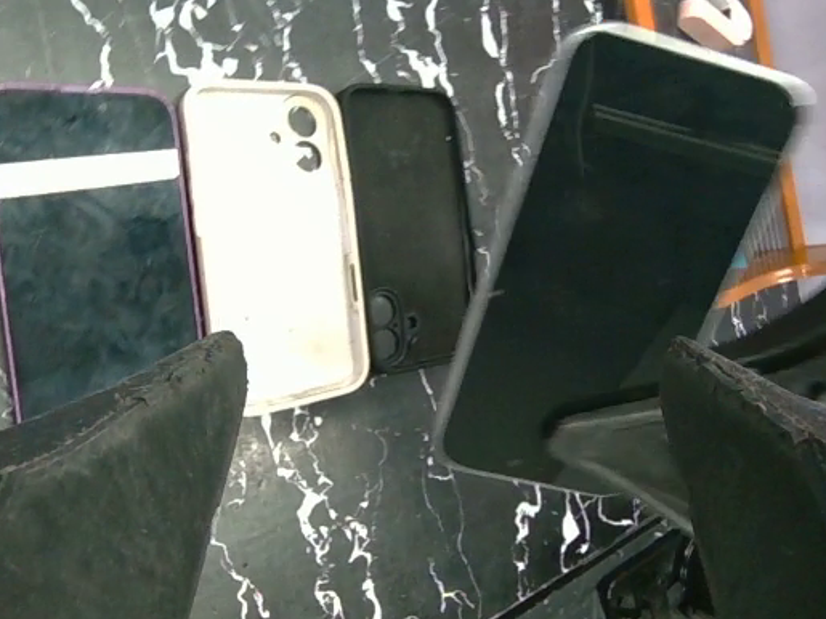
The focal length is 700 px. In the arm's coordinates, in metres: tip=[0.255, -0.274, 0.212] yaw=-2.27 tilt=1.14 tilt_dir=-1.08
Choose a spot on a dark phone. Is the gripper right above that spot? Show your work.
Dark phone: pixel (661, 125)
Spot straight below the gripper: (171, 353)
Offset right in the image ≈ 0.059 m
Offset up in the image ≈ 0.060 m
Image right, in the arm's axes = (cos(yaw), sin(yaw)) = (cos(-2.27), sin(-2.27)) = (-0.644, -0.765)
Image up, in the arm's axes = (-sin(yaw), cos(yaw)) = (0.765, -0.644)
Move = offset right × image right + offset up × image up = 0.059 × (-0.644, -0.765) + 0.060 × (0.765, -0.644) = (0.008, -0.084) m
New position = tip + move = (0.255, -0.274) + (0.008, -0.084) = (0.263, -0.358) m
Distance to move = √(0.008² + (-0.084)²) = 0.084 m
Lined up (within 0.02 m)? 0.084 ≥ 0.02, so no
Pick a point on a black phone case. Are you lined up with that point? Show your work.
Black phone case: pixel (406, 165)
Spot straight below the gripper: (171, 353)
Offset right in the image ≈ 0.117 m
Offset up in the image ≈ 0.103 m
Image right, in the arm's axes = (cos(yaw), sin(yaw)) = (cos(-2.27), sin(-2.27)) = (-0.644, -0.765)
Image up, in the arm's axes = (-sin(yaw), cos(yaw)) = (0.765, -0.644)
Move = offset right × image right + offset up × image up = 0.117 × (-0.644, -0.765) + 0.103 × (0.765, -0.644) = (0.003, -0.156) m
New position = tip + move = (0.255, -0.274) + (0.003, -0.156) = (0.258, -0.430) m
Distance to move = √(0.003² + (-0.156)²) = 0.156 m
Lined up (within 0.02 m)? 0.156 ≥ 0.02, so no
